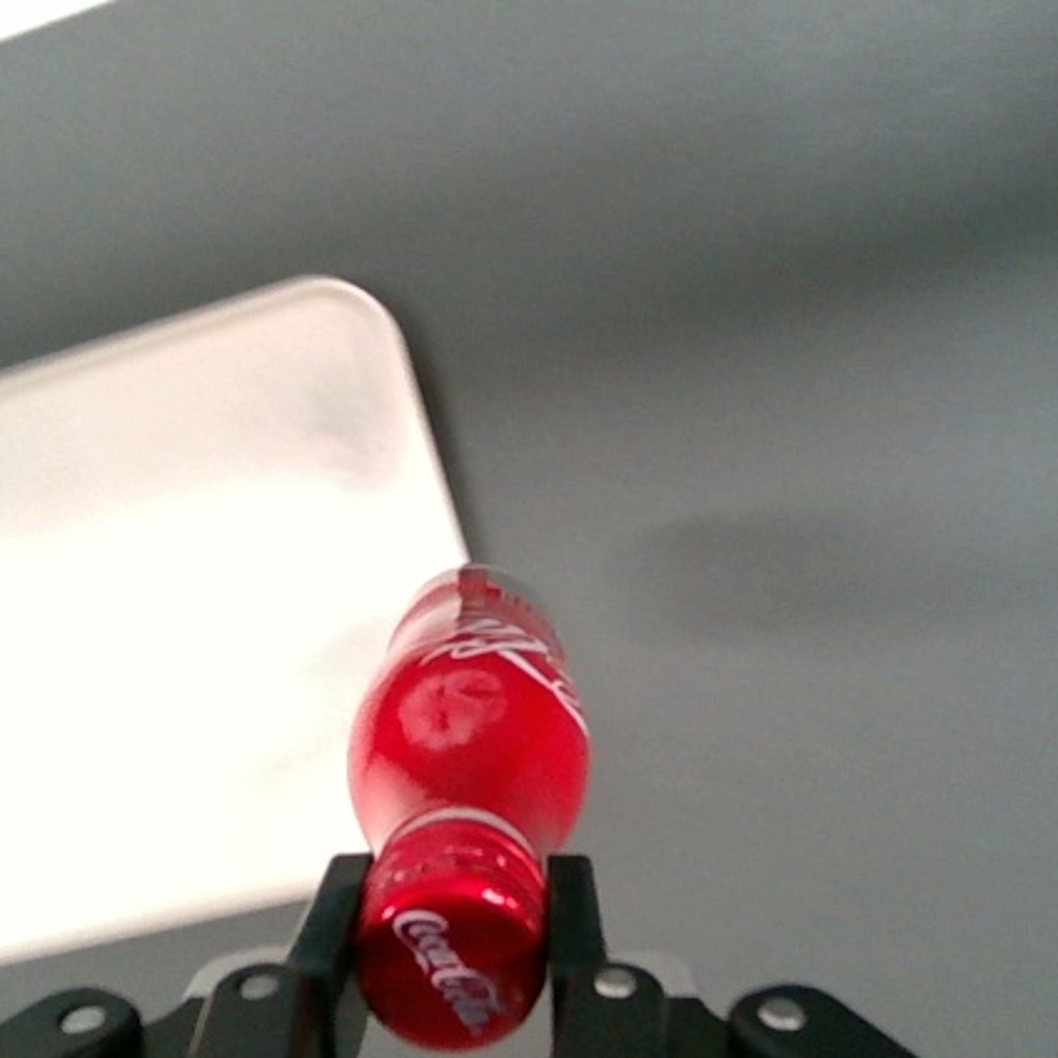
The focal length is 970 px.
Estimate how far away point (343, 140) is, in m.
0.397
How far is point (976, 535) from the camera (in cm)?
40.7
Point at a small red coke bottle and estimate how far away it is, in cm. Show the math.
Pixel: (472, 747)
Edges: (355, 807), (580, 807)
Apparent size = 580 - 355 = 225 px
True size ≈ 4.3 cm
Depth = focal length × true size / apparent size = 970 × 4.3 / 225 = 18.5 cm
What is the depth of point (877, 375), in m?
0.398
